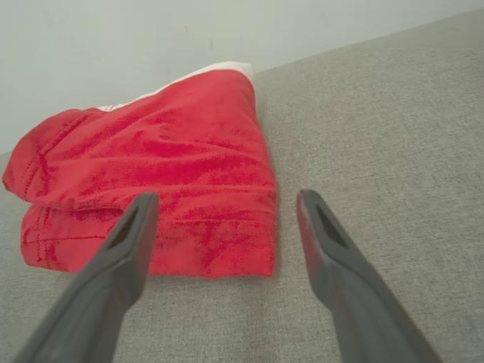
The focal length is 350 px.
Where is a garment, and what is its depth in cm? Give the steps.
Position in the image: (174, 143)
Opposite edges: (23, 217), (269, 164)
Span in pixels = √((269 − 23)² + (217 − 164)²) = 252 px
Physical span ≈ 15.7 cm
Depth = focal length × physical span / span in pixels = 350 × 15.7 / 252 = 21.8 cm
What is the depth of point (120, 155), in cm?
21.8
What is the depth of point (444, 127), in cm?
21.7
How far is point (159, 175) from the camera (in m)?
0.202
